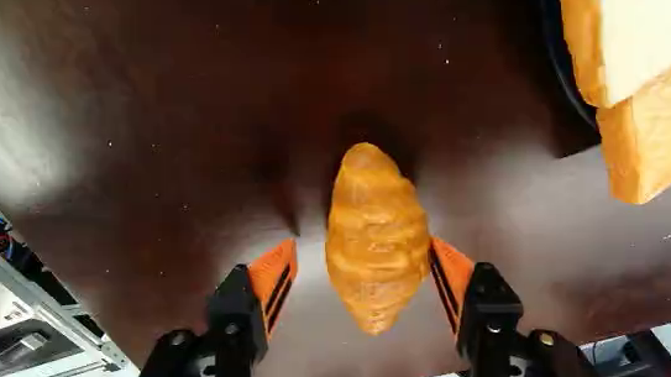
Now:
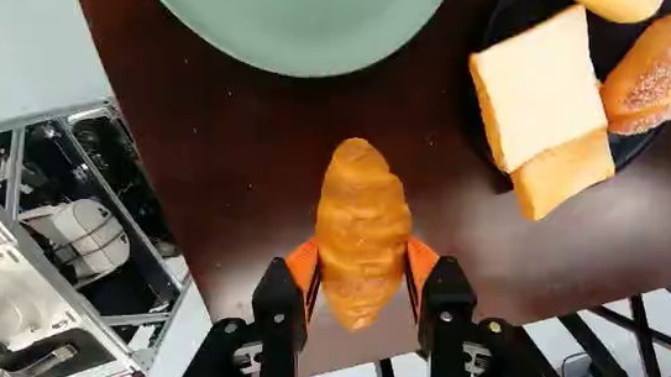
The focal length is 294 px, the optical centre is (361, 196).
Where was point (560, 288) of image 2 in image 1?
[639, 299]
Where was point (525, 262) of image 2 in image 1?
[594, 265]
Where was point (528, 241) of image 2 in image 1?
[604, 234]
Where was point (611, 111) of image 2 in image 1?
out of view
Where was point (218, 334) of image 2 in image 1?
on the gripper
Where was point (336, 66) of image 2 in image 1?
out of view
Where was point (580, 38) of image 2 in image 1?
out of view
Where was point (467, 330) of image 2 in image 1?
on the gripper
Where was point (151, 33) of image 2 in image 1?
out of view
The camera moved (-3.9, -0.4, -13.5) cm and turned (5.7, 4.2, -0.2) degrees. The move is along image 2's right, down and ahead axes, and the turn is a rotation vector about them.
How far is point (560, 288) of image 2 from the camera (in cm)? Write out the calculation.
In image 1: (639, 299)
Lens distortion: too large to triangulate
Depth by eye ≈ 42.0 cm
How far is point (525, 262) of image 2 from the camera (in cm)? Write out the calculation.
In image 1: (594, 265)
Lens distortion: small
Corrected for the turn = (594, 265) rotated by (-5.7, -4.2, 0.2) degrees = (566, 293)
Parallax in x = 566 − 525 = 41 px
Pixels from centre = 566 − 361 = 205 px
Depth = (focal length × move right − pixels from centre × move ahead) ÷ parallax = (294 × (-3.9) − 205 × (-13.5)) ÷ 41 = (-1146.6 − (-2767.5)) ÷ 41 = 1620.9 ÷ 41 = 39.5 cm
